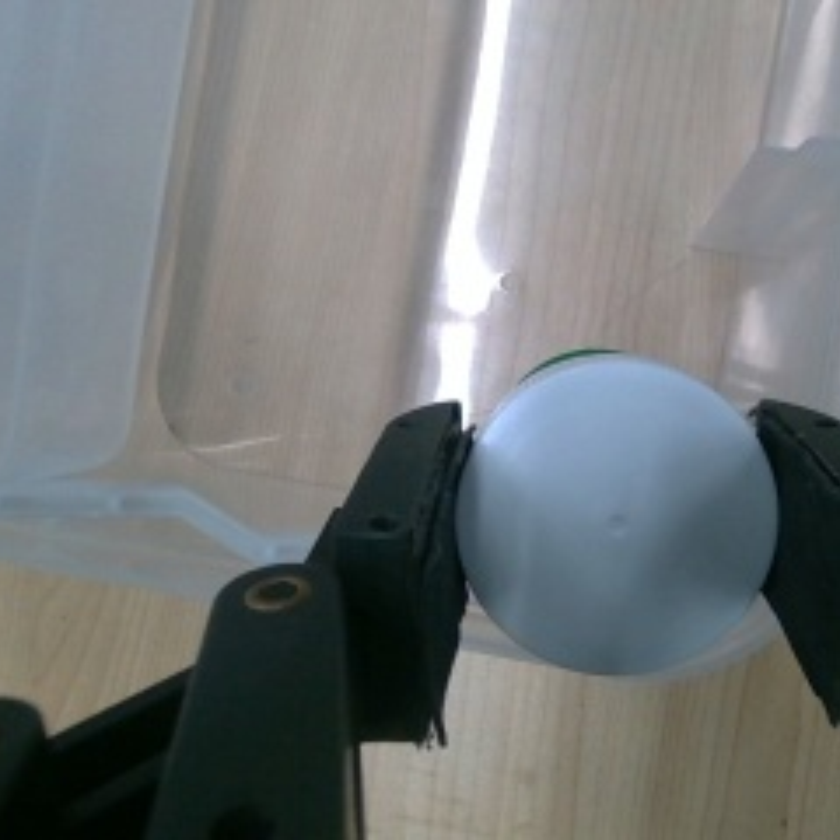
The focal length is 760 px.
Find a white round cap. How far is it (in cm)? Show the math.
Location: (617, 516)
Opposite edges: (472, 445), (757, 587)
Size in the image = sqrt((757 - 472)**2 + (587 - 445)**2) = 318 px
Real size ~ 3.9 cm
Depth = focal length * real size / size in the image = 760 * 3.9 / 318 = 9.3 cm
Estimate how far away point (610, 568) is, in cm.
9.0
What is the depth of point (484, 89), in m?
0.232
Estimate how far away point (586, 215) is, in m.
0.231
